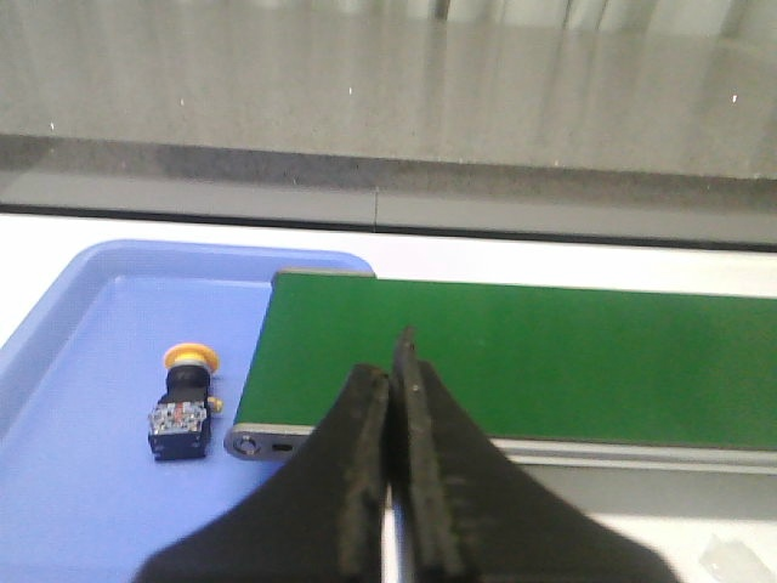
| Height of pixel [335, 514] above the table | 11.0 inches. |
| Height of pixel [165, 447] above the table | 0.7 inches. |
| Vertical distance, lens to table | 13.4 inches. |
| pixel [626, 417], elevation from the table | 2.8 inches. |
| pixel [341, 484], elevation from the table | 10.9 inches. |
